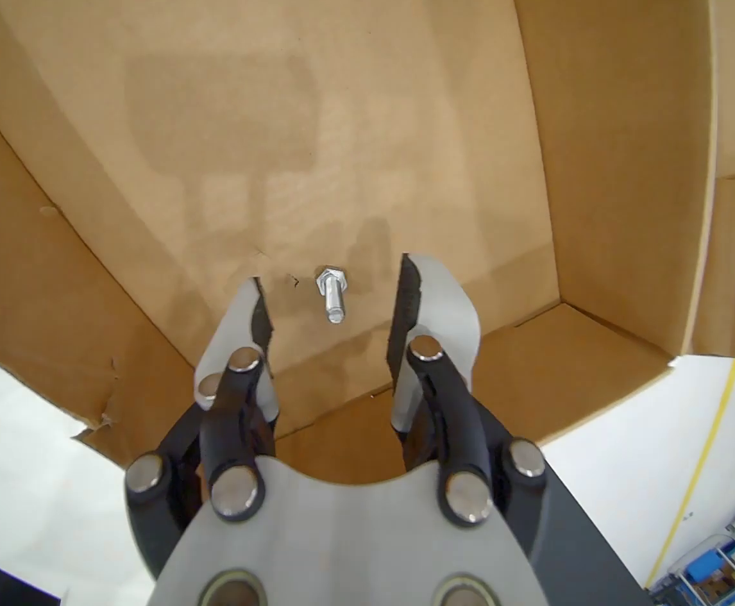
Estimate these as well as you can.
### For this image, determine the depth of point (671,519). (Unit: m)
2.82 metres.

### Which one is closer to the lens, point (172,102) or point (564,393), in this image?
Point (172,102).

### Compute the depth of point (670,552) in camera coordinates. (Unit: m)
3.44 metres.

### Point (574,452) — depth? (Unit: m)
1.72 metres.

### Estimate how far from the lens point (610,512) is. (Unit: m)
2.27 metres.

